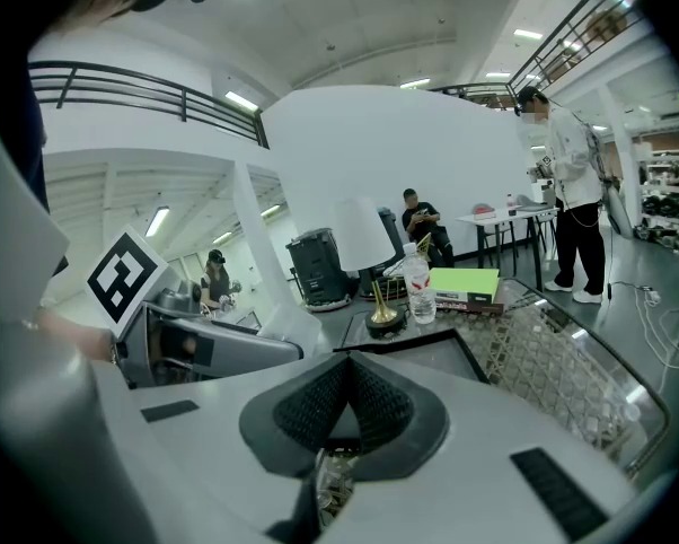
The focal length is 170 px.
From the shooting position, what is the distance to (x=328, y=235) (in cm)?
223.6

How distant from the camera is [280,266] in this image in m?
2.36

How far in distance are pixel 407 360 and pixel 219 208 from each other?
446.5 centimetres

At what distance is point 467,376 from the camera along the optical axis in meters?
0.24

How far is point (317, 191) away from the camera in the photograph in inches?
101.67

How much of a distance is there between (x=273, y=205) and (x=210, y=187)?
4.645 ft

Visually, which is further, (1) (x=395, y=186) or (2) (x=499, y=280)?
(1) (x=395, y=186)

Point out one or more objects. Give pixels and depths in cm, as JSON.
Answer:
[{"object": "tray", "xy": [433, 350], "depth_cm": 33.5}]

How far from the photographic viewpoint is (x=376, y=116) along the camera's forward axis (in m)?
1.99

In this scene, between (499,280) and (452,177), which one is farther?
(452,177)

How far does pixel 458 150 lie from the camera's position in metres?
1.82

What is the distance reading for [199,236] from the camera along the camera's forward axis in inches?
165.55

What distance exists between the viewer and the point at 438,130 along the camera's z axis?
5.933ft

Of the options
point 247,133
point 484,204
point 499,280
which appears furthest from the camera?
point 247,133

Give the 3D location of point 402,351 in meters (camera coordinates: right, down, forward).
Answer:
(0.148, 0.191, 0.371)

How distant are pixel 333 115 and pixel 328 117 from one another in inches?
3.19

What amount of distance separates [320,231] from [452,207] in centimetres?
191.0

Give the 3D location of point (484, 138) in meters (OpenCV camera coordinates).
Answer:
(2.123, -1.985, 1.627)
